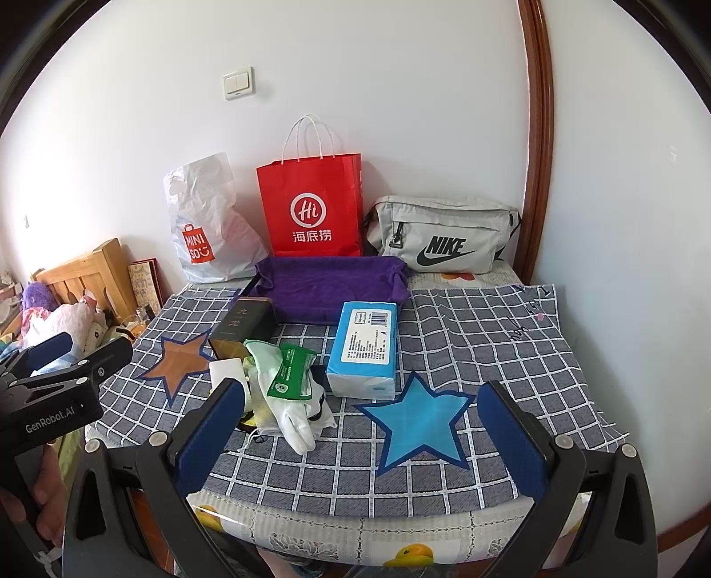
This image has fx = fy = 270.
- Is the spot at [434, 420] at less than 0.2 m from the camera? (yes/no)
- No
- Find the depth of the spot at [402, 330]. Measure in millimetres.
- 485 mm
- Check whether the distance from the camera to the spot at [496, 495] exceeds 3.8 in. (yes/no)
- Yes
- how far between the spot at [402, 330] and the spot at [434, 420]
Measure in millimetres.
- 192 mm
